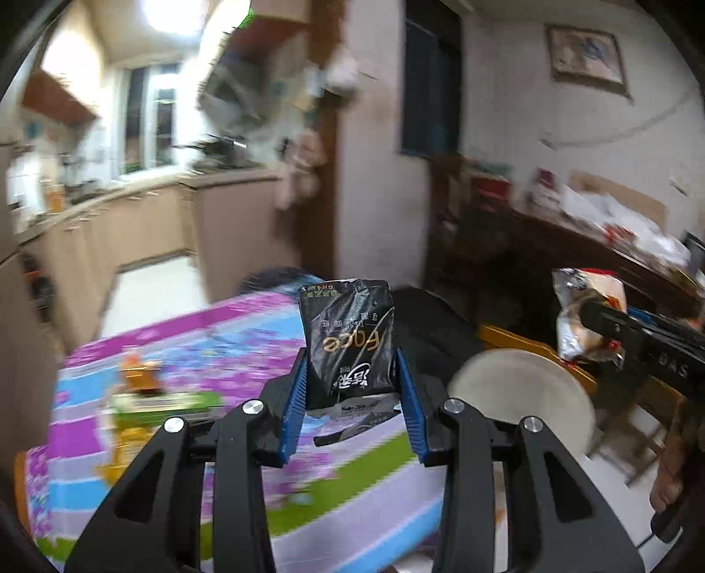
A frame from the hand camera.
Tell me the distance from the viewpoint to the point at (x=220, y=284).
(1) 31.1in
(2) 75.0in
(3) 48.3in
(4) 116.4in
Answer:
(3)
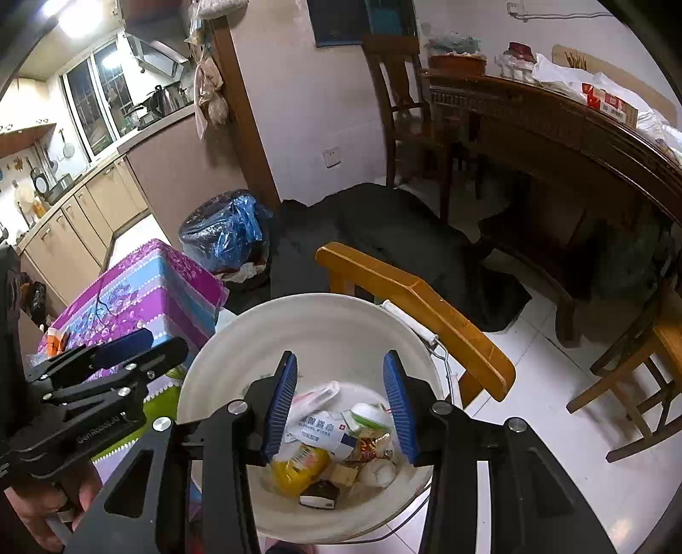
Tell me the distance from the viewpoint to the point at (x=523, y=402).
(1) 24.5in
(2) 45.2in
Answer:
(1)
